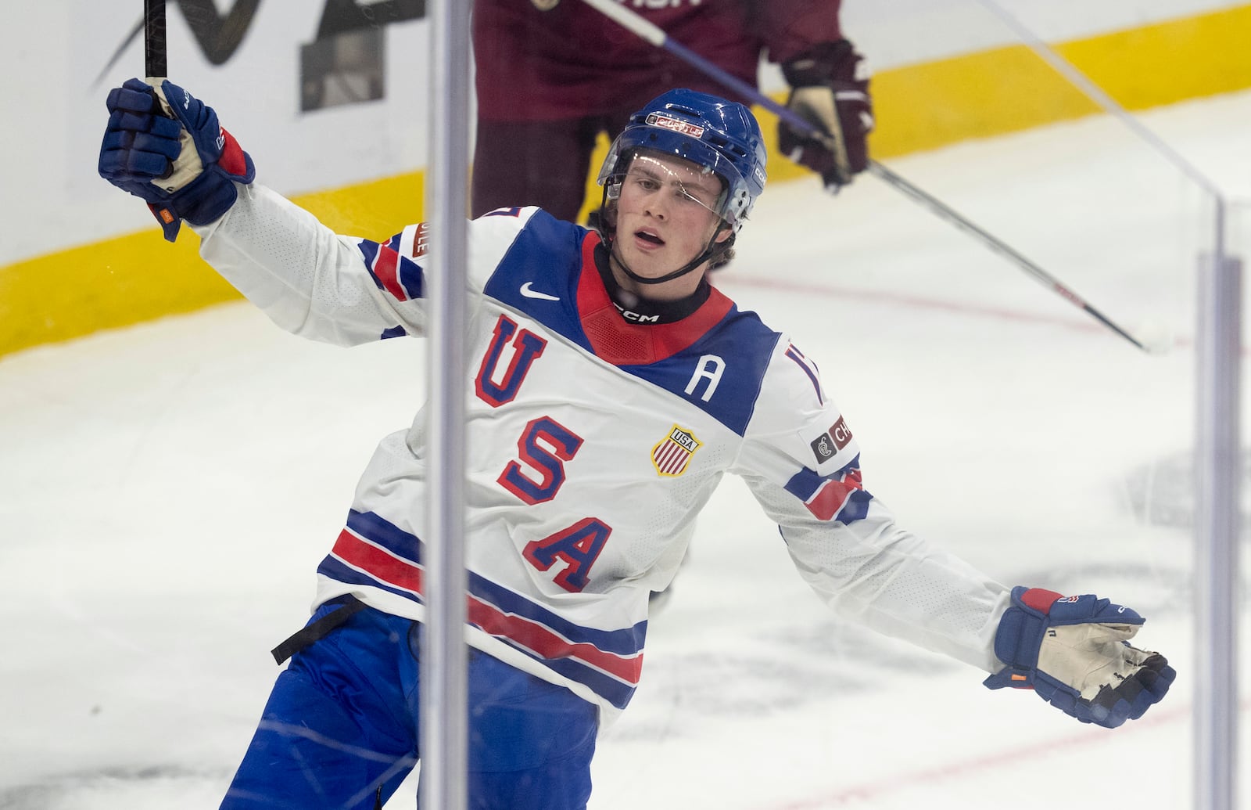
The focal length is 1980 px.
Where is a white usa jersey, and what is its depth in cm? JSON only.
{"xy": [591, 448], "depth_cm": 302.9}
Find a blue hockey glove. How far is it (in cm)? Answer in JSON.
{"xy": [1079, 657], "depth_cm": 303.0}
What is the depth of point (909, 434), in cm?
328.2
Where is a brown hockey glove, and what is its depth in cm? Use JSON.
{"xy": [829, 112], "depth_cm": 392.6}
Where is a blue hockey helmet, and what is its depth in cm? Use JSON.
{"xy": [696, 144], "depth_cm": 308.6}
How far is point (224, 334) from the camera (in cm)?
292.4
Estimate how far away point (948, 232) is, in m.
4.046
